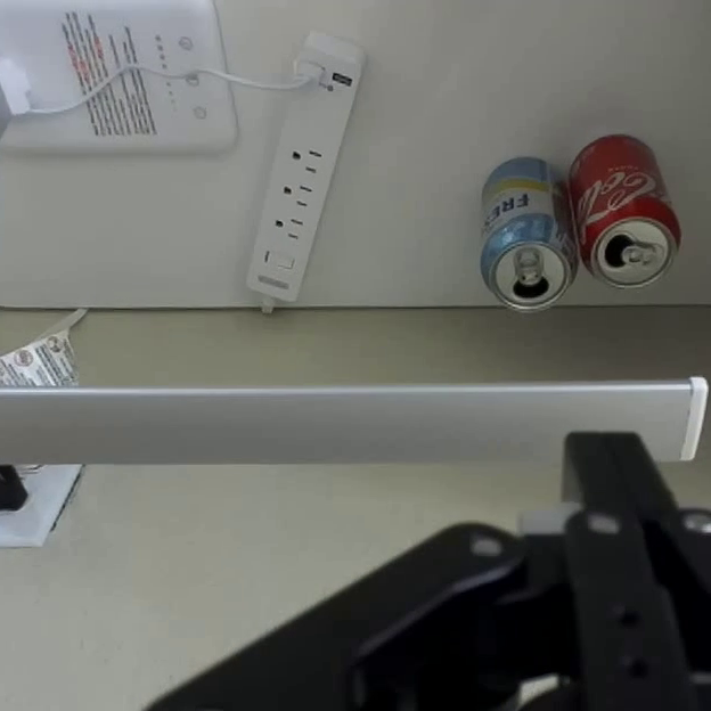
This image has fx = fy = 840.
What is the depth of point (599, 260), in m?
0.549
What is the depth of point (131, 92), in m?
0.594
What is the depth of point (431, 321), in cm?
71.1
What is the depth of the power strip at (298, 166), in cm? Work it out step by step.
Real span ≈ 4.3 cm
Edges: (274, 160), (332, 175)
Span in pixels = √((332 − 274)² + (175 − 160)²) = 60 px
Distance from the camera = focal length × real span / span in pixels = 840 × 4.3 / 60 = 60.2 cm
